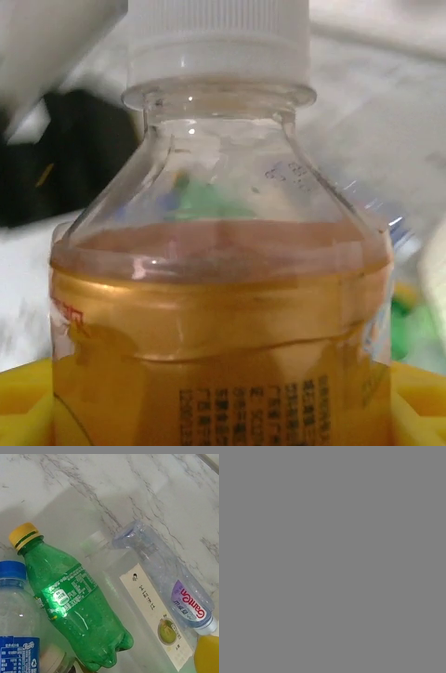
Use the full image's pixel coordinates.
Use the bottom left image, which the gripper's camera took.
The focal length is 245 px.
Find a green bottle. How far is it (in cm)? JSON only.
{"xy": [73, 606], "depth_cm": 22.2}
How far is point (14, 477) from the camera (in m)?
0.285
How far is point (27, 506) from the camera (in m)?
0.285
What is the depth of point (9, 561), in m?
0.229
